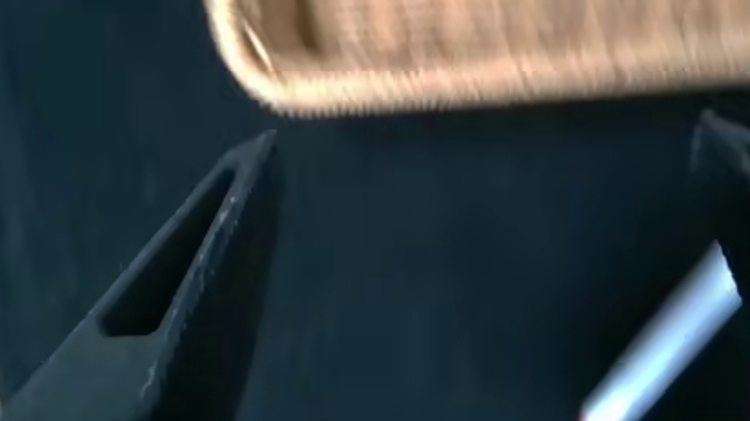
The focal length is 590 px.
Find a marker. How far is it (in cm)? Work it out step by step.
Pixel: (659, 367)
Edges: (635, 339), (678, 375)
Apparent size = sqrt((678 - 635)^2 + (375 - 339)^2) = 56 px
Actual size ≈ 2.8 cm
Depth = focal length * actual size / apparent size = 590 * 2.8 / 56 = 29.5 cm
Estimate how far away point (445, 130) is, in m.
0.271
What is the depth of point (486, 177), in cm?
27.3
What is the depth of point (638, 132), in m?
0.265
